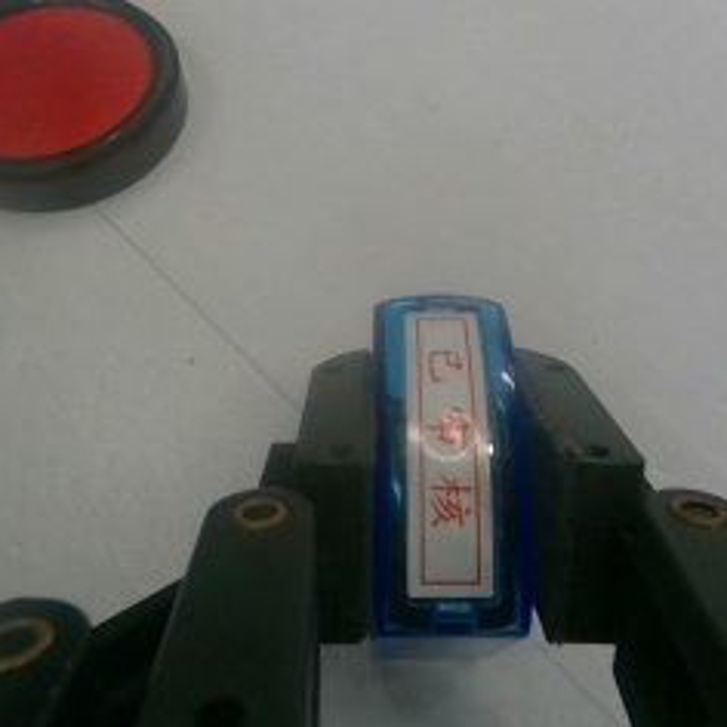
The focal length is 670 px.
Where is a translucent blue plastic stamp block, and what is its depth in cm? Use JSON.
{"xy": [454, 546], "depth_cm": 8.2}
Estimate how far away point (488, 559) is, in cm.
8.2
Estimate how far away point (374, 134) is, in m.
0.181
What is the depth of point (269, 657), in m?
0.051
